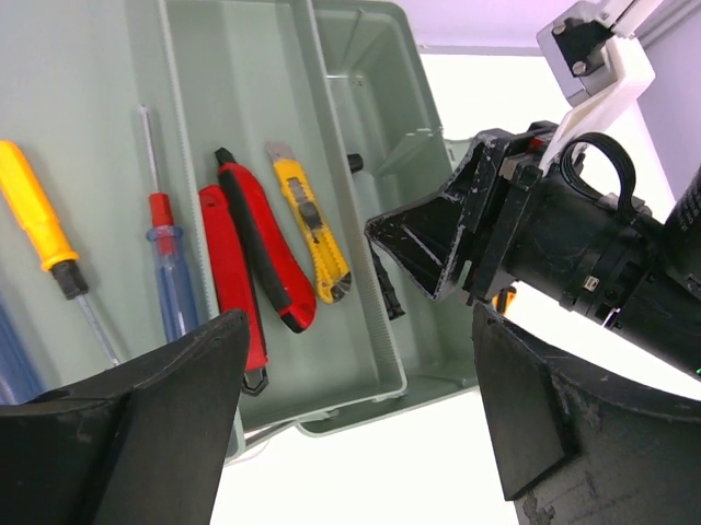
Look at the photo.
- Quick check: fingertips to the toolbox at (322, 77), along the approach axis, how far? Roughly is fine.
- 276 mm along the approach axis.
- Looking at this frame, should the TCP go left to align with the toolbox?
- yes
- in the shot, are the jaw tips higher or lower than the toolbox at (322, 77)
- In the shot, the jaw tips appear lower than the toolbox at (322, 77).
